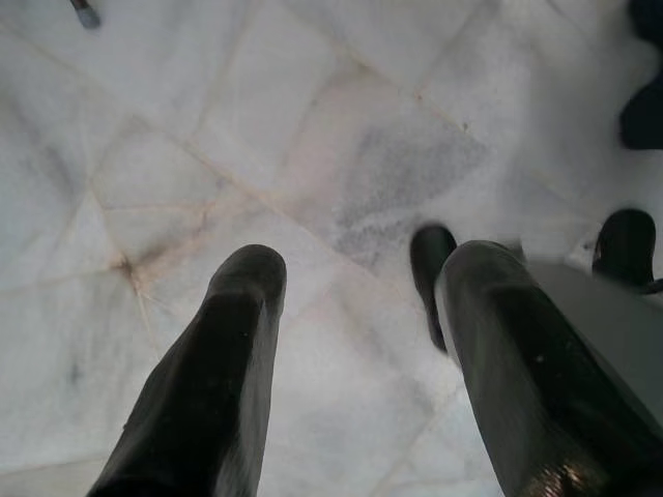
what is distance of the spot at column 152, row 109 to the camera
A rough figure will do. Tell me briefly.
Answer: The camera is 63 centimetres from the spot at column 152, row 109.
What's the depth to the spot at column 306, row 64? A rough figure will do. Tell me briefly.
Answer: 60 centimetres or so.
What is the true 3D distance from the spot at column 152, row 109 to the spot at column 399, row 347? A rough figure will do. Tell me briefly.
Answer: roughly 53 centimetres
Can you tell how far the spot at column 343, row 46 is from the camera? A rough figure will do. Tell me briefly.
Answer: That's 59 centimetres.
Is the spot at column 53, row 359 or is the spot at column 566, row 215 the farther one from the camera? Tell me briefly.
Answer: I think the spot at column 53, row 359.
